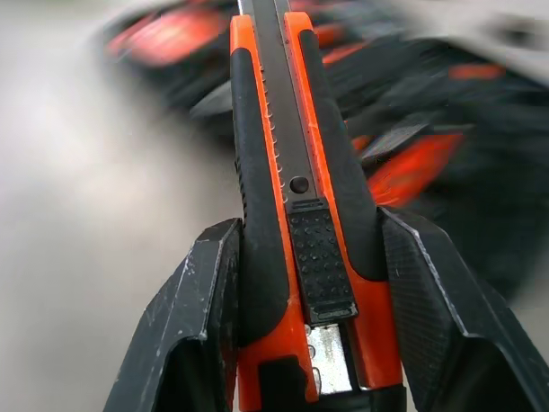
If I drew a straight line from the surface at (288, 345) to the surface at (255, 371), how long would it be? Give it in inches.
0.4
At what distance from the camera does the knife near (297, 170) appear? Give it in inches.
4.1
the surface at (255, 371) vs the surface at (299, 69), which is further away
surface at (299, 69)
